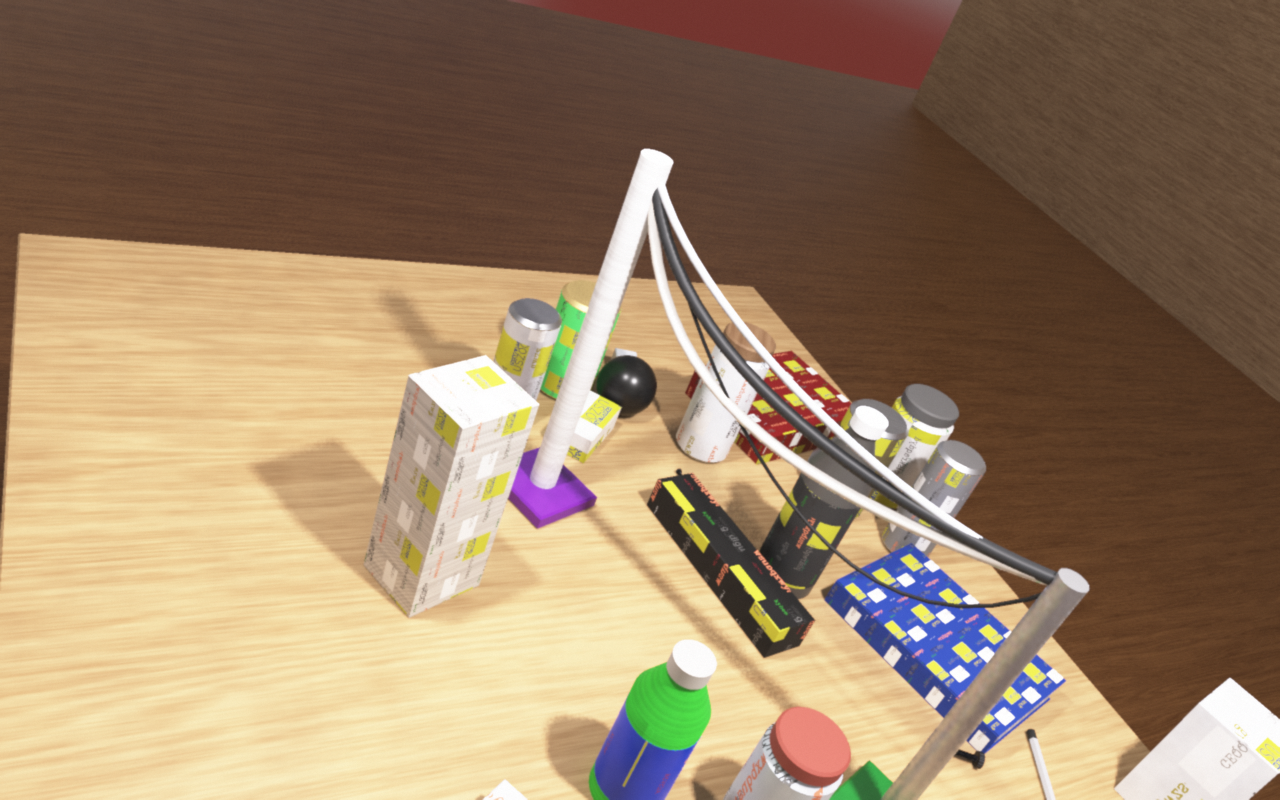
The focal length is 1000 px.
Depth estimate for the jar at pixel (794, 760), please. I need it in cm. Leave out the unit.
66.5
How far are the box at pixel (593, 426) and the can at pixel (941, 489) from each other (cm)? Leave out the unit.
35.7
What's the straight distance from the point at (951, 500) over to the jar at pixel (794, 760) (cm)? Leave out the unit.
42.6
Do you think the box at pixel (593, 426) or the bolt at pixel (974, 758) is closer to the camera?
bolt
